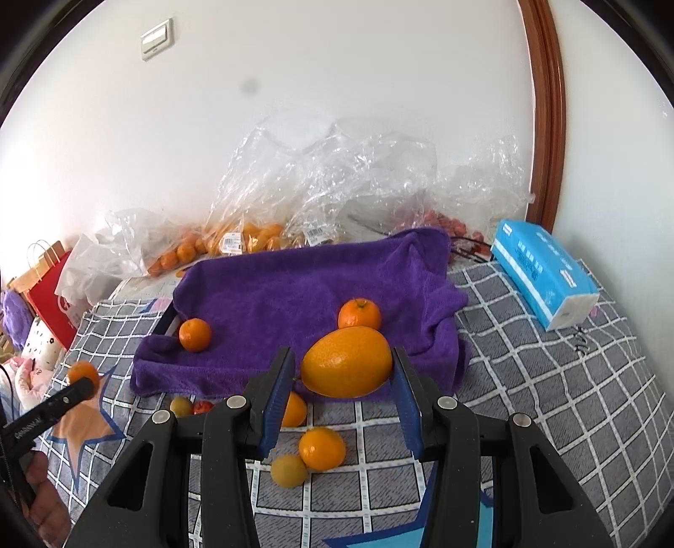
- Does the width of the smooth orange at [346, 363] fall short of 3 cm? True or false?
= false
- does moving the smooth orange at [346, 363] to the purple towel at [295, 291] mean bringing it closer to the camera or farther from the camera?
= farther
